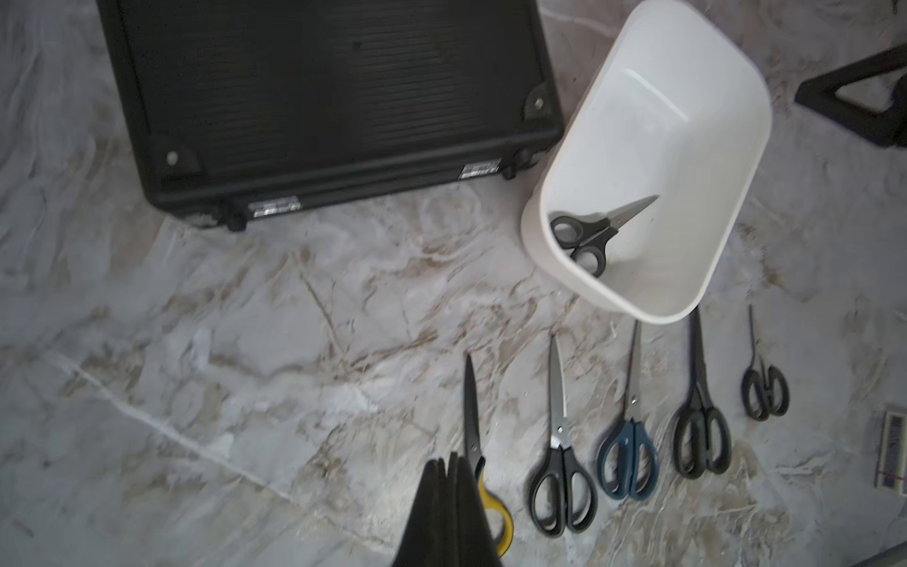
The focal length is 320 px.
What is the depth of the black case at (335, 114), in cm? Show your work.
Physical size ≈ 28.5 cm
Edge pixels: (125, 114), (560, 114)
Size in the image = 560 − 125 = 435 px
Depth = focal length × physical size / size in the image = 320 × 28.5 / 435 = 21.0 cm
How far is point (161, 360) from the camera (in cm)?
23.7
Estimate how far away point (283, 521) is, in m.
0.25
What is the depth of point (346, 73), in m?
0.21
